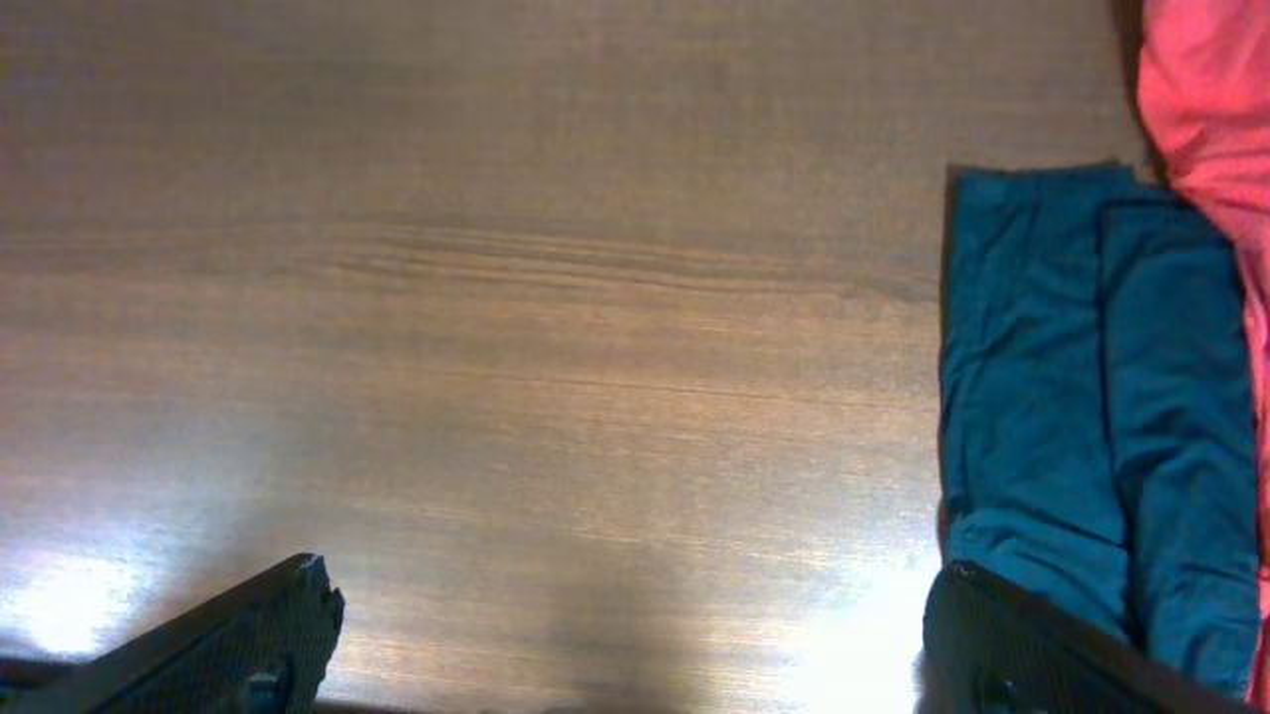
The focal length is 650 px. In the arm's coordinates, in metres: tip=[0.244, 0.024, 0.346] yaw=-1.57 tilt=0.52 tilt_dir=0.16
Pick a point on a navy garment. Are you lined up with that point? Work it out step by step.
Navy garment: at (1100, 447)
Where the gripper would land: (678, 449)
Error right in the picture: about 0.269 m
Error up in the picture: about 0.006 m
Picture right, in the arm's axes = (cos(yaw), sin(yaw)) = (cos(-1.57), sin(-1.57)) = (0.001, -1.000)
Picture up, in the arm's axes = (-sin(yaw), cos(yaw)) = (1.000, 0.001)
Move = error right * picture right + error up * picture up = 0.269 * (0.001, -1.000) + 0.006 * (1.000, 0.001) = (0.006, -0.269) m
Goal = tip + move = (0.244, 0.024) + (0.006, -0.269) = (0.250, -0.245) m
Distance to move = sqrt(0.006^2 + (-0.269)^2) = 0.269 m
Lined up (within 0.02 m)? 0.269 >= 0.02, so no
